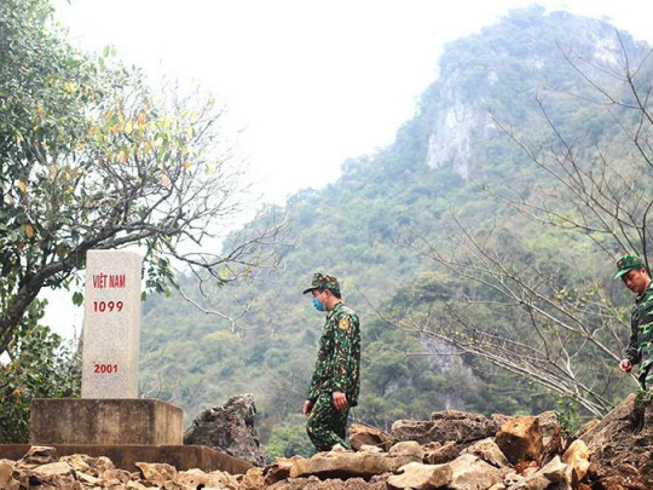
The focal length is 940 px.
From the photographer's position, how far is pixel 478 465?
5.44 m

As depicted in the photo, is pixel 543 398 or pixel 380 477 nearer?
pixel 380 477

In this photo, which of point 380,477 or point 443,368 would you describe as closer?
point 380,477

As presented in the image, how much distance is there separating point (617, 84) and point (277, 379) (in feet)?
50.8

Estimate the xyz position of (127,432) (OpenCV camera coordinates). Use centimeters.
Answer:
(-186, 175, 881)

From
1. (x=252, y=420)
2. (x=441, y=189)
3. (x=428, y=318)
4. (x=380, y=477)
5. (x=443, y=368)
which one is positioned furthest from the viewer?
(x=441, y=189)

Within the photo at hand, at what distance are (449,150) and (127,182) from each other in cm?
5685

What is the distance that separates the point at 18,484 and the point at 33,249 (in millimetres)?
8213

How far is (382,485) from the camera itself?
5.64 metres

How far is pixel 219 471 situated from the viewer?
8.43 m

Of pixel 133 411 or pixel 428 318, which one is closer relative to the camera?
pixel 133 411

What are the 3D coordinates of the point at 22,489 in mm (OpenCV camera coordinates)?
(-1864, 1497, 5795)

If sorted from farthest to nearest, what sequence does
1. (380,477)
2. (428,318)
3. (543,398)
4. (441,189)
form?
(441,189) > (543,398) > (428,318) > (380,477)

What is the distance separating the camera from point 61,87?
14.5 m

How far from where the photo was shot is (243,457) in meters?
10.4

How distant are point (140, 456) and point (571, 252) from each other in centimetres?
1920

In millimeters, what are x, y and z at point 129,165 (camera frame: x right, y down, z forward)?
(-2888, -1173, 13938)

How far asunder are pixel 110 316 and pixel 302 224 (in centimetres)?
4315

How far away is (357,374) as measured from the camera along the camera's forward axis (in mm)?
7780

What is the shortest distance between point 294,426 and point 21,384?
44.7ft

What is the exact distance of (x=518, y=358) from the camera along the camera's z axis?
13.4 metres

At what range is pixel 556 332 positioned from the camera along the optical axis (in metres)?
12.5

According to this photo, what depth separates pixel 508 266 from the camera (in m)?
14.7
